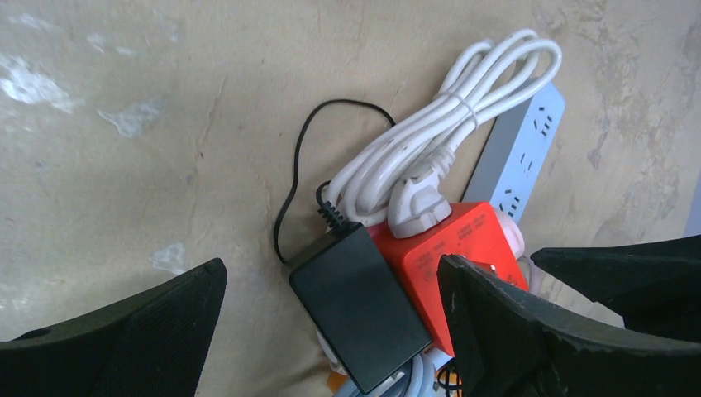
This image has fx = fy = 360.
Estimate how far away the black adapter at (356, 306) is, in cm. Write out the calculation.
True size ≈ 4.3 cm
Edge pixels: (320, 330), (397, 281)
Apparent size = √((397 - 320)² + (330 - 281)²) = 91 px
Depth = focal length × true size / apparent size = 360 × 4.3 / 91 = 17.0 cm
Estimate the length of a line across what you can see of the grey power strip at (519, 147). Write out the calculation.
True size ≈ 4.8 cm
Edge pixels: (490, 134), (544, 158)
Apparent size = √((544 - 490)² + (158 - 134)²) = 59 px
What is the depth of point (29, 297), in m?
0.15
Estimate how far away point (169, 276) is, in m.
0.18
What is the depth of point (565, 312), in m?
0.09
